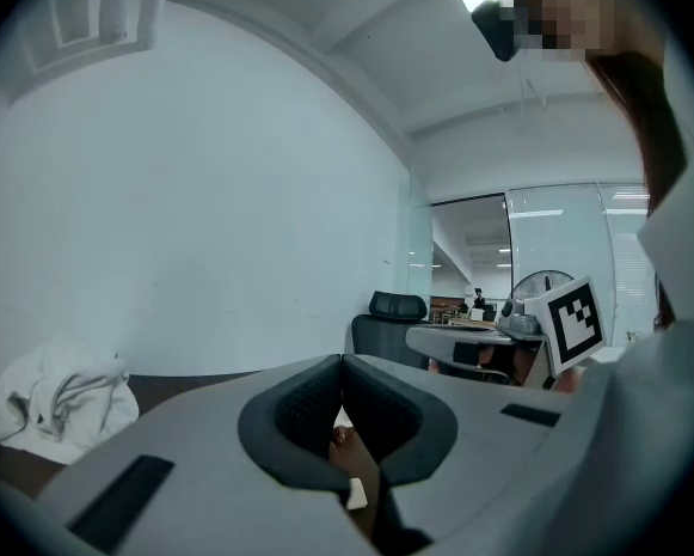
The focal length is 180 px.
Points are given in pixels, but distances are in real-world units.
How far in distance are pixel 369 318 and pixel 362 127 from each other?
1.498m

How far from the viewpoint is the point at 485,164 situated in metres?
1.740

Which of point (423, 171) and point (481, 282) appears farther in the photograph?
point (481, 282)

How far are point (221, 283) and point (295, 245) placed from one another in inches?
14.81

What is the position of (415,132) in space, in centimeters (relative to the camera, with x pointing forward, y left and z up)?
(222.5, -107.5, 224.4)

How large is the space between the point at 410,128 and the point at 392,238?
1.945 m

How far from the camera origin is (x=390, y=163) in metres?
1.532

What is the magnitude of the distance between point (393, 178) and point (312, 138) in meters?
0.977

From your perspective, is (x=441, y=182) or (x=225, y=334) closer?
(x=225, y=334)

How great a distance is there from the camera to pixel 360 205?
47.10 inches

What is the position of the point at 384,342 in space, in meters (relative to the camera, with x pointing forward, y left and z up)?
(1.108, -0.235, -0.411)

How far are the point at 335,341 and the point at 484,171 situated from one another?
2589 mm

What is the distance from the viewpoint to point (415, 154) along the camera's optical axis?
2348 millimetres

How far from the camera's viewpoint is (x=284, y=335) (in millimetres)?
807

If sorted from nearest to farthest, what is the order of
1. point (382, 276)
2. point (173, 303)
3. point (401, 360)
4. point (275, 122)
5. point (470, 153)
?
point (173, 303) < point (275, 122) < point (401, 360) < point (382, 276) < point (470, 153)

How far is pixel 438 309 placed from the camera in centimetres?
550.0

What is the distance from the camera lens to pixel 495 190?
1683 mm

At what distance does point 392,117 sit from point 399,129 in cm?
21.0

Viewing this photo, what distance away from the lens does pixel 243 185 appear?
0.630 metres

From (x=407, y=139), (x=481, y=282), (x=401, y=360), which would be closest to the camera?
(x=401, y=360)

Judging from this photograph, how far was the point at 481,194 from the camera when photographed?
5.868 ft

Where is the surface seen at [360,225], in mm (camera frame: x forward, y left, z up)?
(1202, -91, 361)
